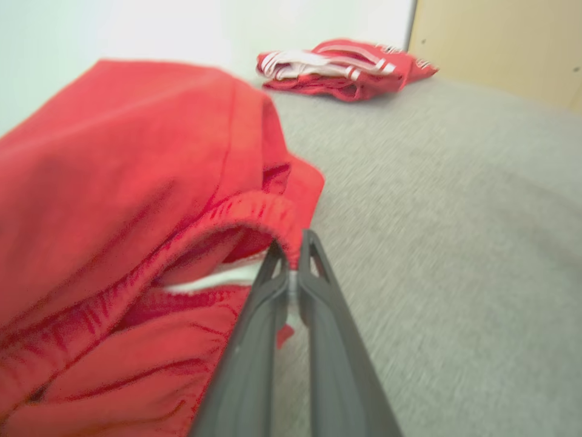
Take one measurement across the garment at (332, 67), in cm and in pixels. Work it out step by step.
Real size ≈ 19.9 cm
Edge pixels: (257, 56), (415, 80)
Apparent size = √((415 − 257)² + (80 − 56)²) = 160 px
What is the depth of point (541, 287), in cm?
15.9
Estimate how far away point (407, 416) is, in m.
0.108
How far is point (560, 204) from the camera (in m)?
0.214
